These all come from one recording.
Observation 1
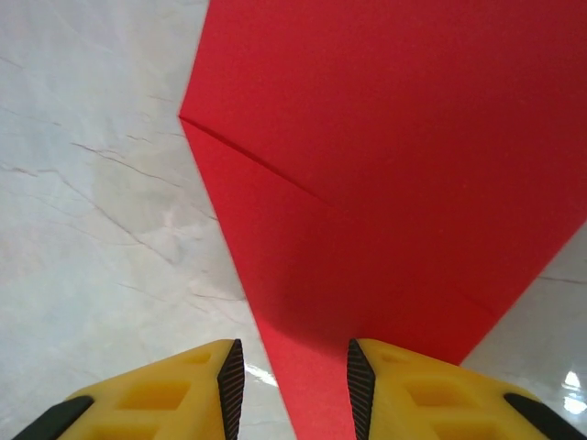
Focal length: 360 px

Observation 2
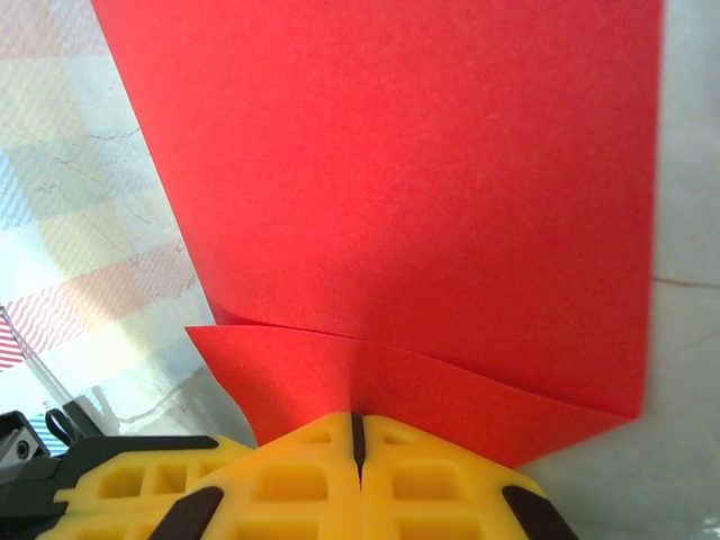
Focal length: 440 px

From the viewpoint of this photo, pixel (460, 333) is 2.5 inches away.
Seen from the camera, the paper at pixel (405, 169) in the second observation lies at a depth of 2.2 inches.
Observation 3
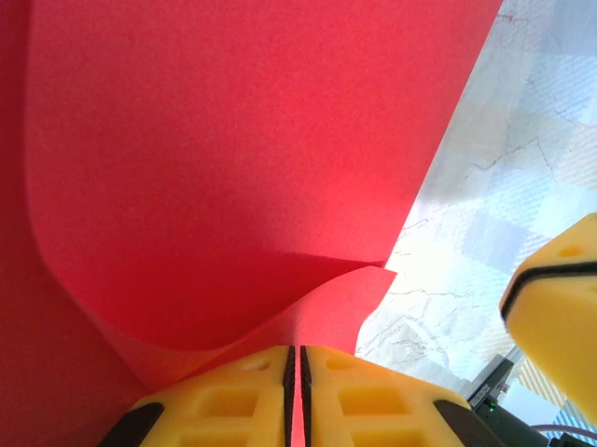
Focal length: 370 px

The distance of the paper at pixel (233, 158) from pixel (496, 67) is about 3.8 inches.
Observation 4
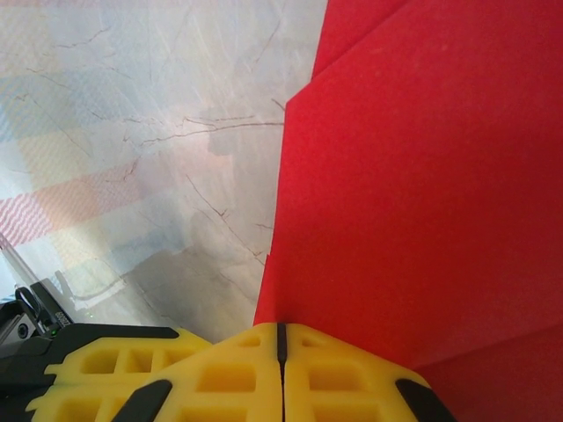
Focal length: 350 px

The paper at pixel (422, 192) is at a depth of 2.1 inches.
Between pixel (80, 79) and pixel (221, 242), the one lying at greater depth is pixel (80, 79).
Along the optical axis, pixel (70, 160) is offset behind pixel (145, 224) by 1.2 inches.
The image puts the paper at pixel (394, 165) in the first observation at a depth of 3.2 inches.
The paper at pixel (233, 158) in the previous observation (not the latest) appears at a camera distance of 2.3 inches.
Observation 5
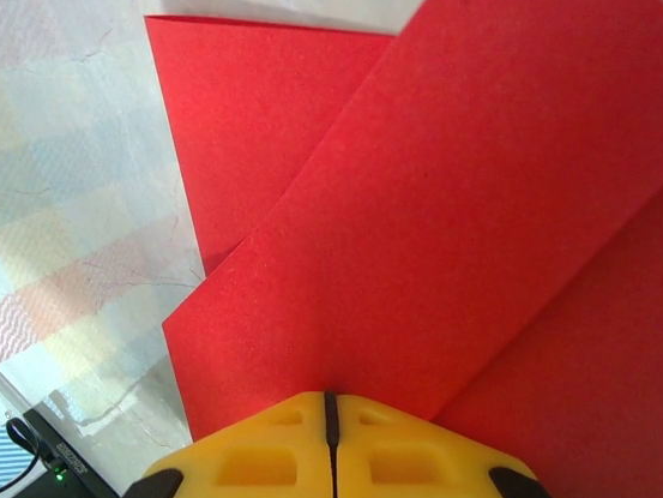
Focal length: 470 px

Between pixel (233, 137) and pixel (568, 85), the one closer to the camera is pixel (568, 85).
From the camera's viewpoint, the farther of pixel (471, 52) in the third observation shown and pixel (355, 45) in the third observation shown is pixel (471, 52) in the third observation shown.
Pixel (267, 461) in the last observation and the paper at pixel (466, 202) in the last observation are 1.9 inches apart.
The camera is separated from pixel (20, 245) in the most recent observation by 7.7 inches.
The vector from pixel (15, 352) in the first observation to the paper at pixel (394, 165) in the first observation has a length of 8.3 inches.
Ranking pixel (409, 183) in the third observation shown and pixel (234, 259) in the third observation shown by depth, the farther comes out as pixel (409, 183) in the third observation shown.
